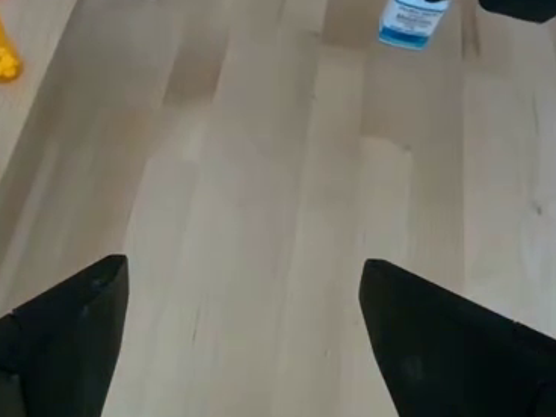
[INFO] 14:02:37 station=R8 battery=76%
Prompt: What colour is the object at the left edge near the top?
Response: It is a bright yellow-orange.

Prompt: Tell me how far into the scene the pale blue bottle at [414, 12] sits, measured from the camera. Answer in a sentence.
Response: The image puts the pale blue bottle at [414, 12] at a depth of 45.6 centimeters.

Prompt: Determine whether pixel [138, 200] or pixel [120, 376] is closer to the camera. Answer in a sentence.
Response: For pixel [138, 200] versus pixel [120, 376], closer to the camera is pixel [120, 376].

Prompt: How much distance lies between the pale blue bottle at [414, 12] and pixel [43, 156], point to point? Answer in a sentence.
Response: The vector from the pale blue bottle at [414, 12] to pixel [43, 156] has a length of 36.2 centimeters.

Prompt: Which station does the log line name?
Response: Station R8

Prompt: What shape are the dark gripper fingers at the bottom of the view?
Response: They are wedge-like, each narrowing towards a blunt tip.

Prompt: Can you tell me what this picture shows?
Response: A light wooden surface seen between two black gripper fingers, with a blue and white labelled item at the top, part of a yellow-orange object at the upper left and something dark in the upper right corner.

